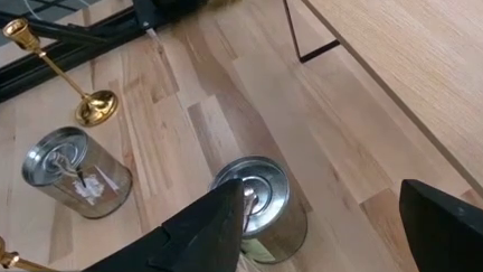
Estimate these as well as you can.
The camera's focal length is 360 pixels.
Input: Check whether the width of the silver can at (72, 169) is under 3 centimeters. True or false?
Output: False
